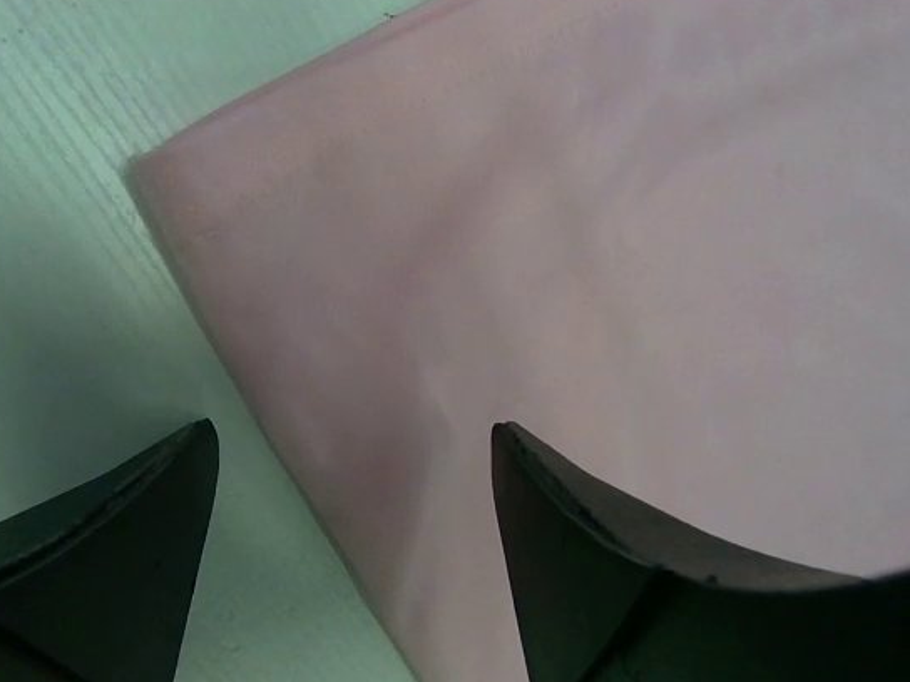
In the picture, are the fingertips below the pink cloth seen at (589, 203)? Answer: Yes.
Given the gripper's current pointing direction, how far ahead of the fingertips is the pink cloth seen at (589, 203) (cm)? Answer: 7.5 centimeters.
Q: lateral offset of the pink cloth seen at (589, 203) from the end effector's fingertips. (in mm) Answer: Right: 66 millimeters.
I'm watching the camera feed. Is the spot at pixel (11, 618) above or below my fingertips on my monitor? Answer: Below.
